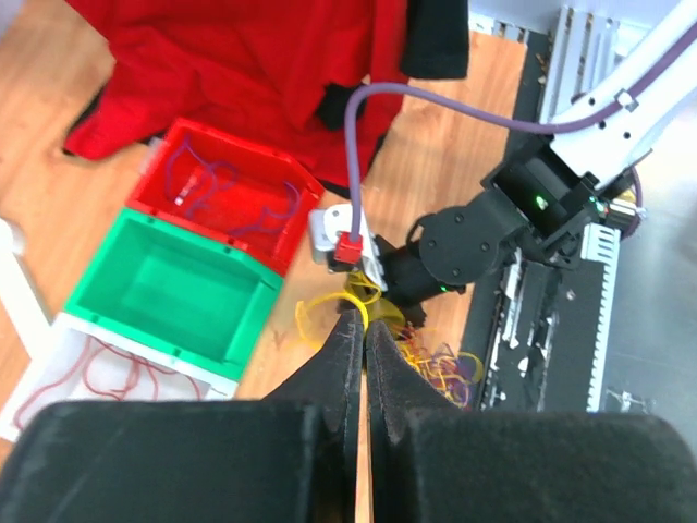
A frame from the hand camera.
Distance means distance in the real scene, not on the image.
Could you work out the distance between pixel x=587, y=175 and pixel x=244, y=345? roughly 14.2 inches
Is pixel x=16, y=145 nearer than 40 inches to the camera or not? yes
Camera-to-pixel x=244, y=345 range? It's about 19.7 inches away.
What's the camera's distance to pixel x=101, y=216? 23.0 inches from the camera.
